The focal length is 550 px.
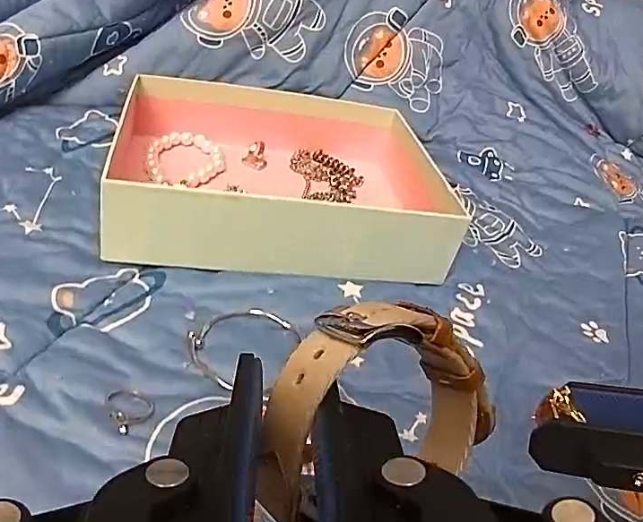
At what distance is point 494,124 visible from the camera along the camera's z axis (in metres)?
0.508

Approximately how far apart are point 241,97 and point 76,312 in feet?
0.684

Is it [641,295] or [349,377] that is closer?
[349,377]

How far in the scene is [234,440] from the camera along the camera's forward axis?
90 mm

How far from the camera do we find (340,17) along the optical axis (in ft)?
1.435

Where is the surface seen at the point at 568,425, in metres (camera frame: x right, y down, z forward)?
(0.076, 0.051, 0.152)

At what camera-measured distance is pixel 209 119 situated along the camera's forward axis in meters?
0.384

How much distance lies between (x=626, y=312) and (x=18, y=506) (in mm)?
390

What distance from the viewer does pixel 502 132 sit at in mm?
510

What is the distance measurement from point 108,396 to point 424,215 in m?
0.181

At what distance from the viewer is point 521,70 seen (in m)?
0.523

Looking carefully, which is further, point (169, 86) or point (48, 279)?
point (169, 86)

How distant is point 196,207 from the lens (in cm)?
26.0

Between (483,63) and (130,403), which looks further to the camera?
(483,63)

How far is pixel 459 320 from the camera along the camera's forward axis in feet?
0.995

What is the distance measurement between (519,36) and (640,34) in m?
0.183

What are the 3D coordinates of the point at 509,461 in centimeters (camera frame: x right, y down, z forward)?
(8.7, 9.3, 23.1)

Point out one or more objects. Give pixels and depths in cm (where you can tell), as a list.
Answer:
- small ring (256, 157)
- wristwatch (379, 374): 25.6 cm
- pearl bracelet (187, 158)
- chain (331, 175)
